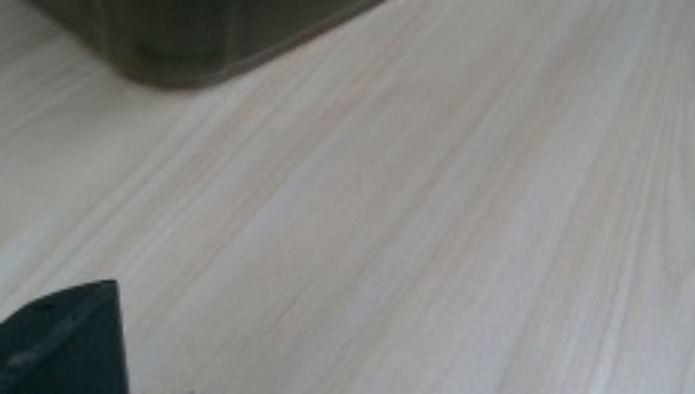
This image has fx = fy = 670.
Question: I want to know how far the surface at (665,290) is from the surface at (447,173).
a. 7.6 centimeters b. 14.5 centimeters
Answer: a

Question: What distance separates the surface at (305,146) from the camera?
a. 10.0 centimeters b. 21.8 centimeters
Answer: b

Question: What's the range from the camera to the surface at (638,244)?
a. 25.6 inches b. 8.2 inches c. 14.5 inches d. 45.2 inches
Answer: b

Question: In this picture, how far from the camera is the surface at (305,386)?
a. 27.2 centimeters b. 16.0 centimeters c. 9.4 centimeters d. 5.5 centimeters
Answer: b

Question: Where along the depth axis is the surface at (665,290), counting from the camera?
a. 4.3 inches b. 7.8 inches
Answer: b

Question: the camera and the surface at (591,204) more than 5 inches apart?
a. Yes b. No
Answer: a

